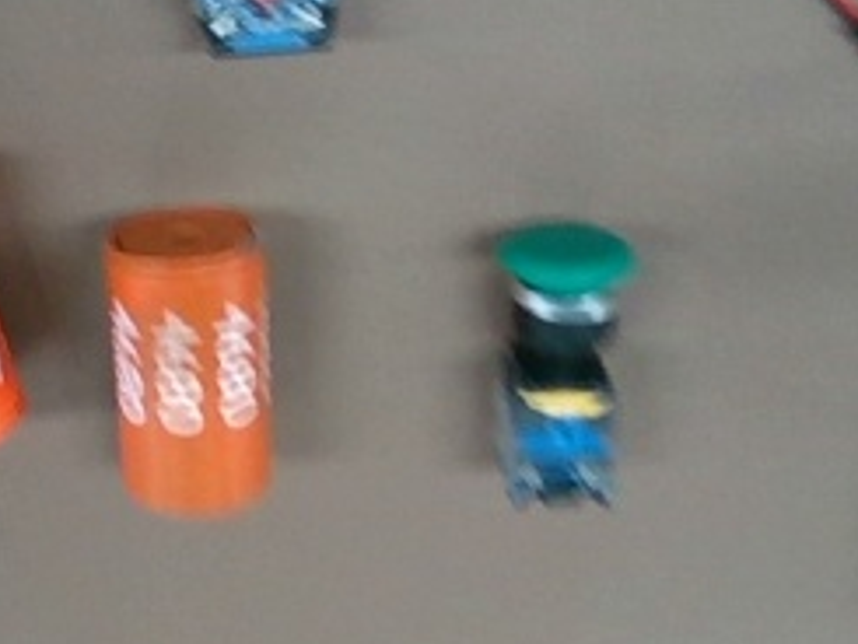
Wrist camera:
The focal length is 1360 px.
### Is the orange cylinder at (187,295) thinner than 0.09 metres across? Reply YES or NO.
YES

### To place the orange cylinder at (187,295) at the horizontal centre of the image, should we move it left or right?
right

